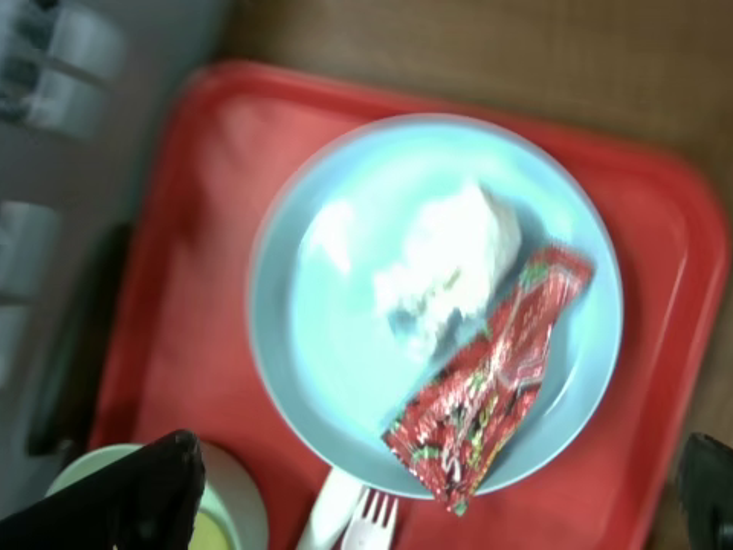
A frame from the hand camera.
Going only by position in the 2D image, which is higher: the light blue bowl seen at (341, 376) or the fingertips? the light blue bowl seen at (341, 376)
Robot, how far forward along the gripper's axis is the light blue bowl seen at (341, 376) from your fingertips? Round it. about 15 centimetres
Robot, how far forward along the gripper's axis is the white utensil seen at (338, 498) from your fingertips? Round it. about 12 centimetres
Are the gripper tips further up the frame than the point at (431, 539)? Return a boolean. true
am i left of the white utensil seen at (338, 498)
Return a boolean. false
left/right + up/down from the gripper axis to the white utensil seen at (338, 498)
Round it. 5 centimetres to the left, then 15 centimetres down
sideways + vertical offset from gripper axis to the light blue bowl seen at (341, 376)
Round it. 5 centimetres to the left, then 9 centimetres down
